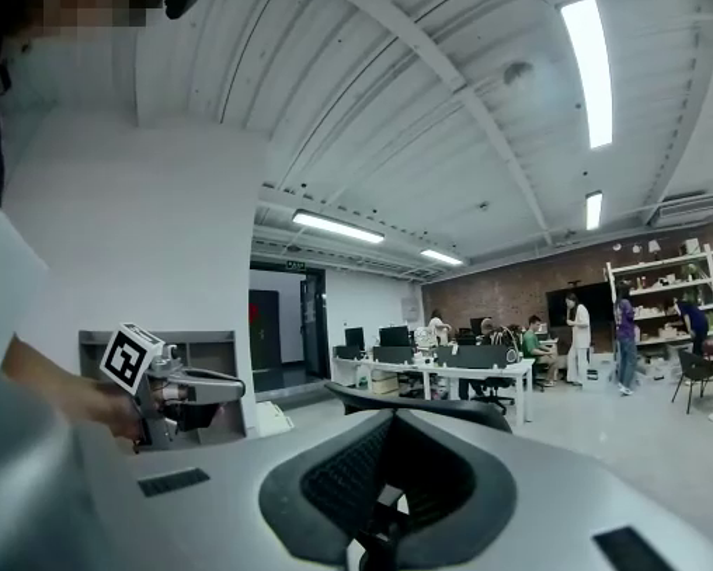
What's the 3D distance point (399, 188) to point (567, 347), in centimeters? about 407.1 cm
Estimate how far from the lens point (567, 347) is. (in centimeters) about 263.6 cm
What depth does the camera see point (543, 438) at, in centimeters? about 120.5 cm
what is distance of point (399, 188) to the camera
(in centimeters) about 250.9 cm
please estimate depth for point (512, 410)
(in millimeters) about 1967 mm
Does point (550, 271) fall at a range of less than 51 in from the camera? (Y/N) N
